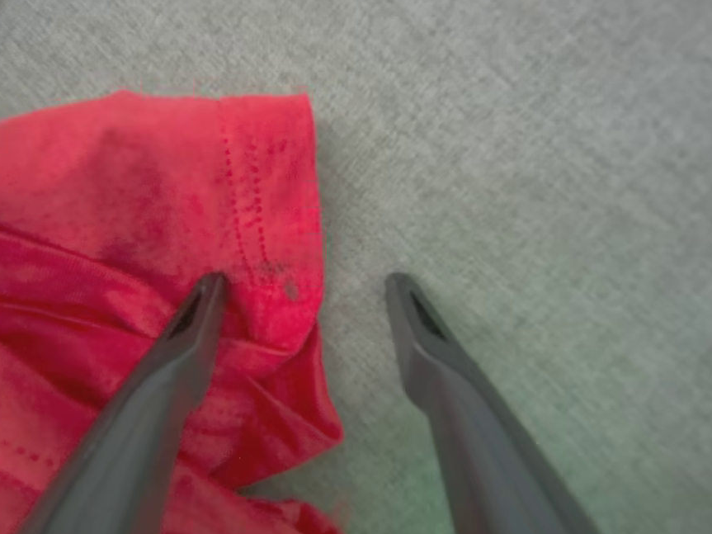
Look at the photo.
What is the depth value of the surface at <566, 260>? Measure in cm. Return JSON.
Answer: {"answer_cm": 9.4}
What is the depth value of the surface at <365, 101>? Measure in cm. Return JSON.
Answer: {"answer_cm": 9.4}
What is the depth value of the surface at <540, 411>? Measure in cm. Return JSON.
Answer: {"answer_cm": 9.4}
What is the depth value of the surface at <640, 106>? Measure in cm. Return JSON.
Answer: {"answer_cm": 9.5}
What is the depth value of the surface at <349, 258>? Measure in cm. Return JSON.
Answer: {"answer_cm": 9.5}
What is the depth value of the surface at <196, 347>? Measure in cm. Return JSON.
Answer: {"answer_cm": 7.9}
